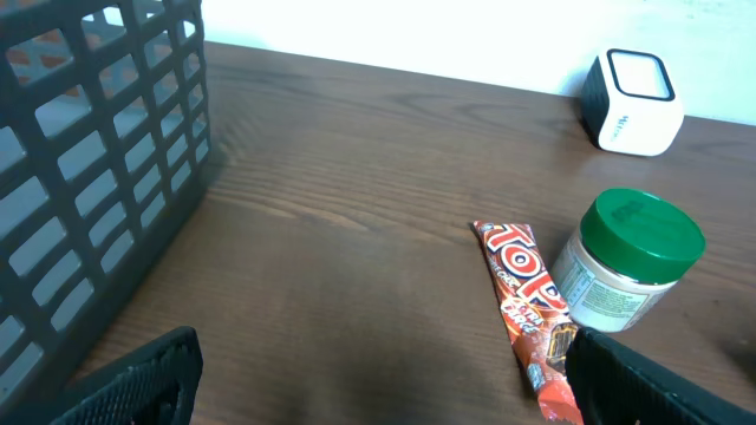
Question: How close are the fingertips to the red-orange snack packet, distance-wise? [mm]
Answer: 187

